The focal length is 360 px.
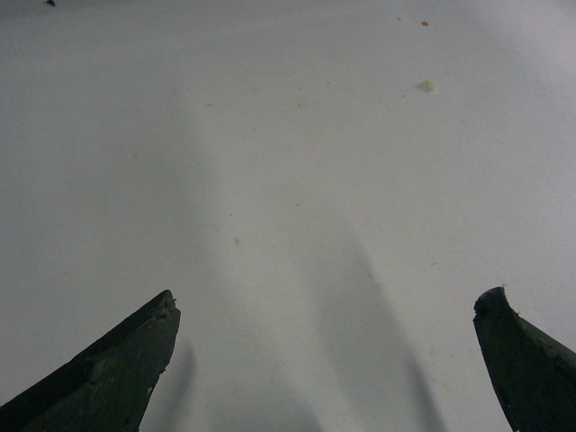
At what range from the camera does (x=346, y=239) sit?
165 millimetres

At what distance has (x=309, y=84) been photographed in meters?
0.212

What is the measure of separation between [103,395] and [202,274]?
0.081m

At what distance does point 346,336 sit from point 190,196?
0.093 meters

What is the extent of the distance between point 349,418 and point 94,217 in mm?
134

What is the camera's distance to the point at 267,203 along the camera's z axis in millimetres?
170

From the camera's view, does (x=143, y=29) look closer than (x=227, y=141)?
No

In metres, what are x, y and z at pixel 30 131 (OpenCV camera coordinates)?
(-0.129, -0.045, 0.176)

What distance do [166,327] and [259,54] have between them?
0.594ft

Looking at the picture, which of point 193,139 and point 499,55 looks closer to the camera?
point 193,139

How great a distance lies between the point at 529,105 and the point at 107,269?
252 mm

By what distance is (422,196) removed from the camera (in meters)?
0.180

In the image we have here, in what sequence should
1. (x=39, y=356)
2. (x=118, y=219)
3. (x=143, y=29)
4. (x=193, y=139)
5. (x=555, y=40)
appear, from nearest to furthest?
(x=39, y=356)
(x=118, y=219)
(x=193, y=139)
(x=143, y=29)
(x=555, y=40)

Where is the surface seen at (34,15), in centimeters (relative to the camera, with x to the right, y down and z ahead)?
(-15.3, -12.3, 21.2)

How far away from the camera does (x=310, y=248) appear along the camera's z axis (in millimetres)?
162

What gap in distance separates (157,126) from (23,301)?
0.099 m

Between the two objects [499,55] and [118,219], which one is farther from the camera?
[499,55]

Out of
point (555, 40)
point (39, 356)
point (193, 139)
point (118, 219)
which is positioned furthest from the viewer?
point (555, 40)

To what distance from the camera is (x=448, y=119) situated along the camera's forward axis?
0.209 m

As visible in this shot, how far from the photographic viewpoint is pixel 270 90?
20.6cm

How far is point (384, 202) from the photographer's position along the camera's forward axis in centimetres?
17.7

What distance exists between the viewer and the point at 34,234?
0.152 meters

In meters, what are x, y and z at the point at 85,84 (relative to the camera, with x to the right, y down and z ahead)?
(-0.113, -0.076, 0.193)
